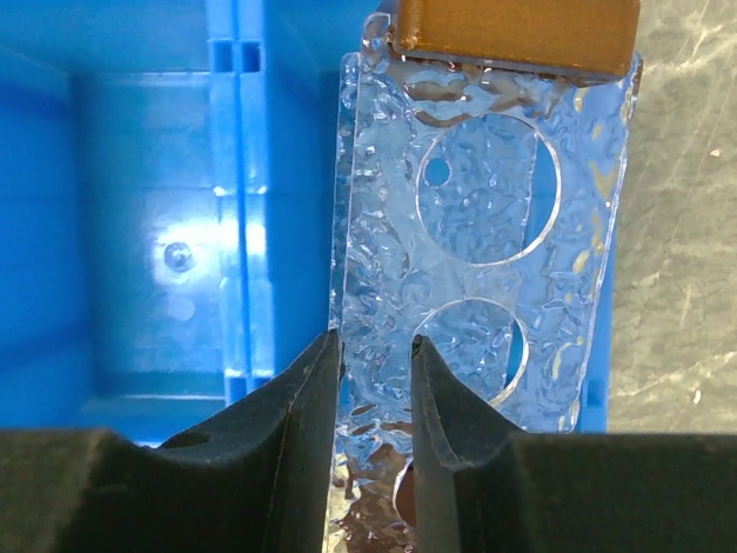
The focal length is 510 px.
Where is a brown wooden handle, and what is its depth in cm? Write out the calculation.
Location: (514, 32)
Edges: (388, 42), (634, 42)
Size in the image = 634 - 388 = 246 px
Physical size ≈ 6.6 cm
Depth = focal length × physical size / size in the image = 510 × 6.6 / 246 = 13.7 cm
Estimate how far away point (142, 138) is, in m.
0.311
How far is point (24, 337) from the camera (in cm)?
27.3
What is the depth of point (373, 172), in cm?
13.7
